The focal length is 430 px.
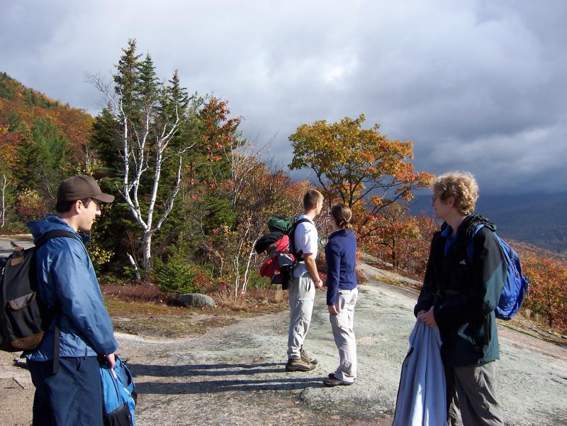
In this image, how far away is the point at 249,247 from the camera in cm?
1308

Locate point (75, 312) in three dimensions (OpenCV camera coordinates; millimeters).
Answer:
(-1044, 496, 2158)

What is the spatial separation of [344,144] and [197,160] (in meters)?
7.25

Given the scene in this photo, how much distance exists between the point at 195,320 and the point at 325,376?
4491 millimetres

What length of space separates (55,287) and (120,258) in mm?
16154

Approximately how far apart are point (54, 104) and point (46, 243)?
8266 cm

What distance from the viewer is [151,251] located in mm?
16891

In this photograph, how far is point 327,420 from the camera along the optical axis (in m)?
3.66

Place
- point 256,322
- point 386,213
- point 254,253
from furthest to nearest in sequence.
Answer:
point 386,213 > point 254,253 > point 256,322

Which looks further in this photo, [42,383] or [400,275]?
[400,275]

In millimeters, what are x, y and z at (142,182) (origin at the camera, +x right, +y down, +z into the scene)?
(-5718, -1247, 17391)

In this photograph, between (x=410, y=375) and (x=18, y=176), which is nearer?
(x=410, y=375)

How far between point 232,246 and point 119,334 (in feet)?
21.3

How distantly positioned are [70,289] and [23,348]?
397 mm

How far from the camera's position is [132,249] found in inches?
665

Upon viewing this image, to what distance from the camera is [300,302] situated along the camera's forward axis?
451cm

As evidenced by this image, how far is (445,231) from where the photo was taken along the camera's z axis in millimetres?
2877

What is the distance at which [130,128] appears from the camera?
17125 millimetres

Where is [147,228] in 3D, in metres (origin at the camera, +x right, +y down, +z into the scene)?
(-4.99, 0.58, 15.72)

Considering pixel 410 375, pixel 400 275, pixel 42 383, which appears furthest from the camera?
pixel 400 275

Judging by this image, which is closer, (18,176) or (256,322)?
(256,322)

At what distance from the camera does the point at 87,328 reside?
2197 millimetres

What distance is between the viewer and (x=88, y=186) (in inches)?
97.6
